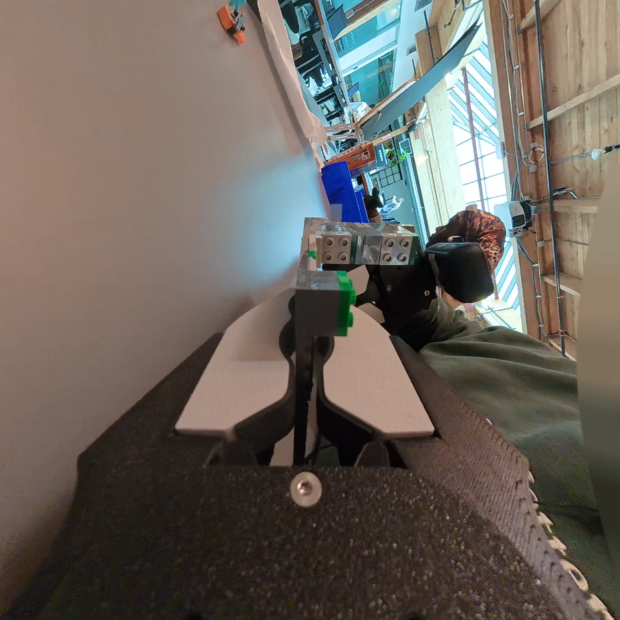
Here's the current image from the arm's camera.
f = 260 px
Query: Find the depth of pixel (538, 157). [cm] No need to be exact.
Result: 402 cm.
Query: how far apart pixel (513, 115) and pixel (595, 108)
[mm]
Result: 1088 mm.
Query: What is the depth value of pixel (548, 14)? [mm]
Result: 3266 mm.
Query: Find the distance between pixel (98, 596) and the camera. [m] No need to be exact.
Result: 0.04 m.
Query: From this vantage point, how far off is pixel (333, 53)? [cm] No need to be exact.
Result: 277 cm.
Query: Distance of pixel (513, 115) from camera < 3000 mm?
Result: No.
